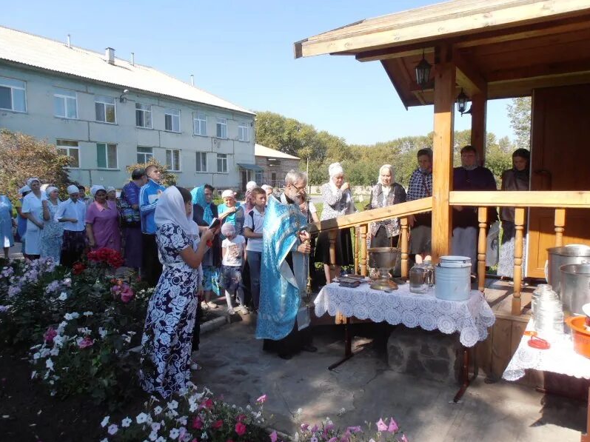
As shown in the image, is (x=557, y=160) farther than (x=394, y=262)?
Yes

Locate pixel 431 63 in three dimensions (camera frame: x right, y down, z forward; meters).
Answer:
(1.59, -1.83, 5.19)

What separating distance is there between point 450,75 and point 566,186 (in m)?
2.84

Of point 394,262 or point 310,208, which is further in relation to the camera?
point 310,208

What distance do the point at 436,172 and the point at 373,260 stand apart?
1018 millimetres

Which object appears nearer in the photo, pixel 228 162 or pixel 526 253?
pixel 526 253

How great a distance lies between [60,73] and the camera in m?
22.7

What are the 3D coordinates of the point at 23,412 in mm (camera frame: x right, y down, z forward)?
(-2106, 1487, 3469)

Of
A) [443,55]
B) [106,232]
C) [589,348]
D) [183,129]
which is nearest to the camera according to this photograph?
[589,348]

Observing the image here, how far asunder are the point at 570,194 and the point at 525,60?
2418 mm

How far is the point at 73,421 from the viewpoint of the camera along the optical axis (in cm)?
330

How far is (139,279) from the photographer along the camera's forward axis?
17.4 ft

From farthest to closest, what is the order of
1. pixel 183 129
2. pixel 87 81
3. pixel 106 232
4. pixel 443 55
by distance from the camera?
1. pixel 183 129
2. pixel 87 81
3. pixel 106 232
4. pixel 443 55

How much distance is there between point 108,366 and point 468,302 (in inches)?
114

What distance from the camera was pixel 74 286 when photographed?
4529 millimetres

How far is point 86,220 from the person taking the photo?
6.48m

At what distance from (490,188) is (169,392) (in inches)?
156

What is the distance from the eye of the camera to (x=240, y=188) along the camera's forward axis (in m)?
37.7

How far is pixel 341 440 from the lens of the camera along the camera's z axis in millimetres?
2460

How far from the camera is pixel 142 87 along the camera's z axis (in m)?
27.3

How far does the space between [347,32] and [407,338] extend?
2825mm

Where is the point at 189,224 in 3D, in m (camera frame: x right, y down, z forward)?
(-0.87, 0.03, 3.67)

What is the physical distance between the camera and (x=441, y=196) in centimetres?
418
